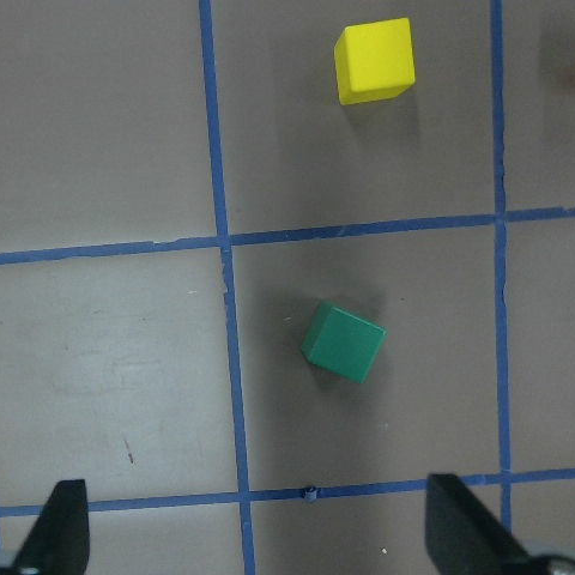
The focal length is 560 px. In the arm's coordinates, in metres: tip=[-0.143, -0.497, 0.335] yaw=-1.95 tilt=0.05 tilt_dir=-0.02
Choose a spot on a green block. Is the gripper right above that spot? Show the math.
Green block: pixel (344, 342)
Spot straight below the gripper: (233, 330)
Offset right in the image ≈ 0.089 m
Offset up in the image ≈ -0.003 m
Image right, in the arm's axes = (cos(yaw), sin(yaw)) = (cos(-1.95), sin(-1.95)) = (-0.370, -0.929)
Image up, in the arm's axes = (-sin(yaw), cos(yaw)) = (0.929, -0.370)
Move = offset right * image right + offset up * image up = 0.089 * (-0.370, -0.929) + (-0.003) * (0.929, -0.370) = (-0.036, -0.082) m
Target = tip + move = (-0.143, -0.497) + (-0.036, -0.082) = (-0.179, -0.579) m
Distance to move = sqrt((-0.036)^2 + (-0.082)^2) = 0.090 m
Lined up (within 0.02 m)? 0.090 >= 0.02, so no
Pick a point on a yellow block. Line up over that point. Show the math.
Yellow block: pixel (375, 61)
Spot straight below the gripper: (233, 330)
Offset right in the image ≈ 0.111 m
Offset up in the image ≈ 0.213 m
Image right, in the arm's axes = (cos(yaw), sin(yaw)) = (cos(-1.95), sin(-1.95)) = (-0.370, -0.929)
Image up, in the arm's axes = (-sin(yaw), cos(yaw)) = (0.929, -0.370)
Move = offset right * image right + offset up * image up = 0.111 * (-0.370, -0.929) + 0.213 * (0.929, -0.370) = (0.157, -0.182) m
Target = tip + move = (-0.143, -0.497) + (0.157, -0.182) = (0.014, -0.679) m
Distance to move = sqrt(0.157^2 + (-0.182)^2) = 0.240 m
Already lined up (within 0.02 m)? 0.240 >= 0.02, so no
